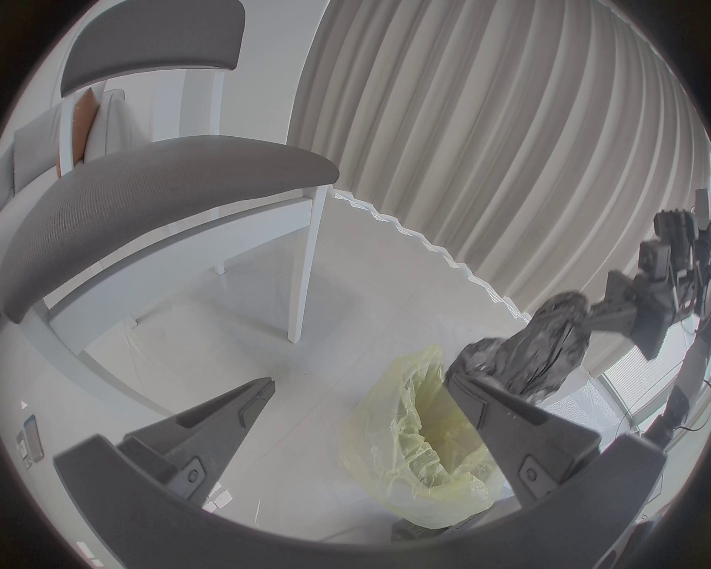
depth reading for the surface at (324,351): 520 mm
spatial distance the surface at (359,269) to the surface at (376,235): 393 mm
the surface at (359,269) distance from viewpoint: 849 mm
